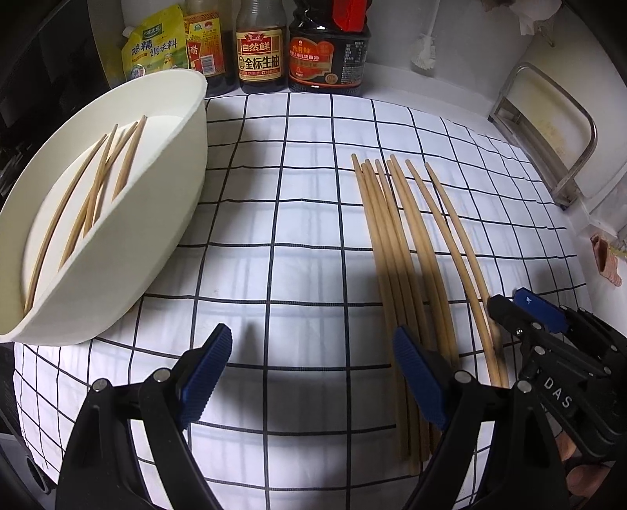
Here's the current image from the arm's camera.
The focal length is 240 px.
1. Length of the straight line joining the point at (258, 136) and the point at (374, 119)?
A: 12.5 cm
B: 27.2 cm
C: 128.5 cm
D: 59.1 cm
A
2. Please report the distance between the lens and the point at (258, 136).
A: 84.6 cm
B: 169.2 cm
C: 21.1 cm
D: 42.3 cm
C
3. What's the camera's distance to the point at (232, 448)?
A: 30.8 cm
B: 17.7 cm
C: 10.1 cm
C
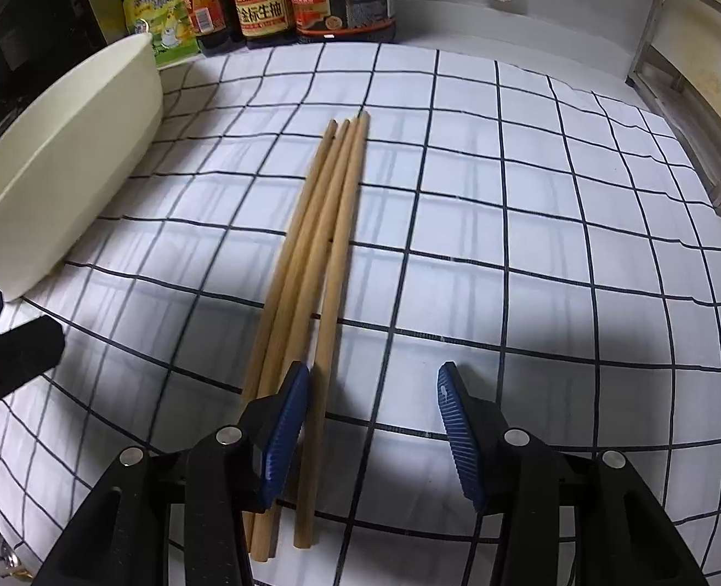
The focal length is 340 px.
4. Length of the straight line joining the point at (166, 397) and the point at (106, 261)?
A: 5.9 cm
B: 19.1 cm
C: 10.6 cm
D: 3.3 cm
C
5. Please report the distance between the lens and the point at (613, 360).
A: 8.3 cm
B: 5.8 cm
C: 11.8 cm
C
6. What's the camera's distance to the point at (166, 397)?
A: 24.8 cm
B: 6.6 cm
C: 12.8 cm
C
